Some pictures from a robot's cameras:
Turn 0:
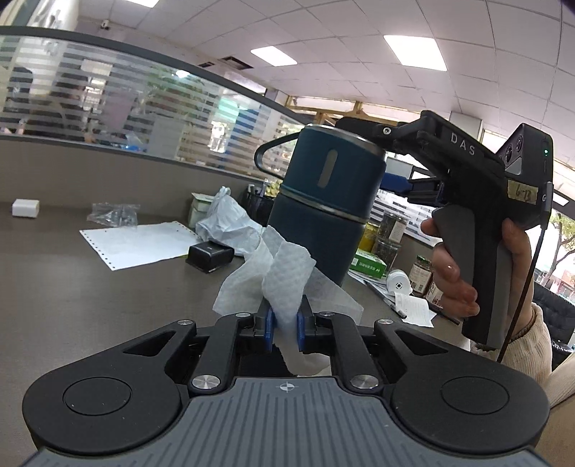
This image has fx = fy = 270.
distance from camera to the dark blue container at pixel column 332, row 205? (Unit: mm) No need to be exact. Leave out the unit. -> 150
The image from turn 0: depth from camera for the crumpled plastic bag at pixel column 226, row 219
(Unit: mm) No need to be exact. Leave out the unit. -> 499
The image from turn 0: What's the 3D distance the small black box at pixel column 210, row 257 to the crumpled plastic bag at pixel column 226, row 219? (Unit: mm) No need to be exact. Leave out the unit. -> 123
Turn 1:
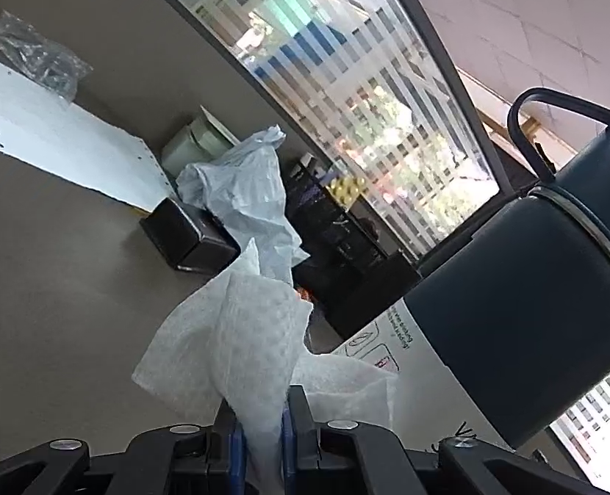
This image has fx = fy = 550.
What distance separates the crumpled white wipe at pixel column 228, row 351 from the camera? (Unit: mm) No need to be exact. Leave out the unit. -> 124
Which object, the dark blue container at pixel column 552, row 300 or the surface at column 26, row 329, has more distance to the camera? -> surface at column 26, row 329
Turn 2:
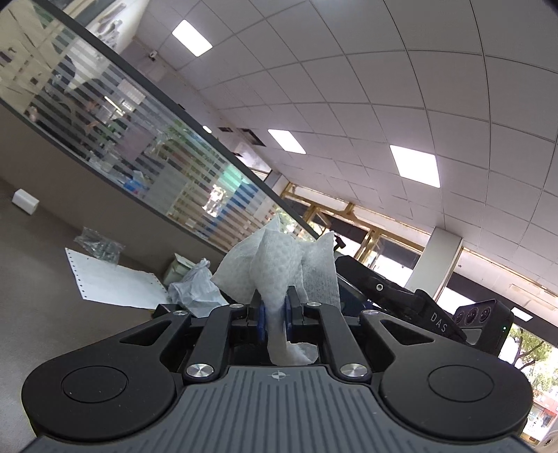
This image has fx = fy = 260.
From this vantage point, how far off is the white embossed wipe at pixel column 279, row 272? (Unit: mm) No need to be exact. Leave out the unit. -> 125
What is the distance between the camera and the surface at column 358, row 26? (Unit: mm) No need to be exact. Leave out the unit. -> 1370
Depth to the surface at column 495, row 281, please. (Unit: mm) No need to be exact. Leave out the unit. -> 2982
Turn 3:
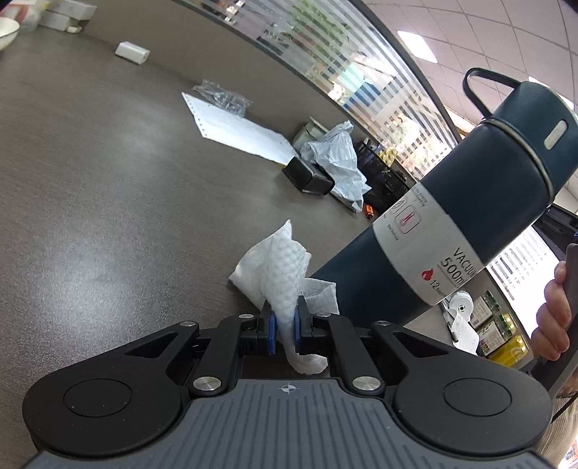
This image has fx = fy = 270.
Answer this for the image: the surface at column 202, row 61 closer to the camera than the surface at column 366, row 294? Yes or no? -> no
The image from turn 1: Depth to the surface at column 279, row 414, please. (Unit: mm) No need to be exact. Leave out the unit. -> 121
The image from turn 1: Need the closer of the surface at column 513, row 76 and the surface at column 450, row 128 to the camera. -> surface at column 450, row 128
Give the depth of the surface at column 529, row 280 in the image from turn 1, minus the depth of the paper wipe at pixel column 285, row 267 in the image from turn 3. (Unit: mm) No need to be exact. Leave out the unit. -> 22
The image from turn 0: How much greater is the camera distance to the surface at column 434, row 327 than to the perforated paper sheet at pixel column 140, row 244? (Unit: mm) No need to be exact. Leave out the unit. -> 82
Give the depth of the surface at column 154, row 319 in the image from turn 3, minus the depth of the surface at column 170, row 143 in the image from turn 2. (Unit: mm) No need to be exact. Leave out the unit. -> -391
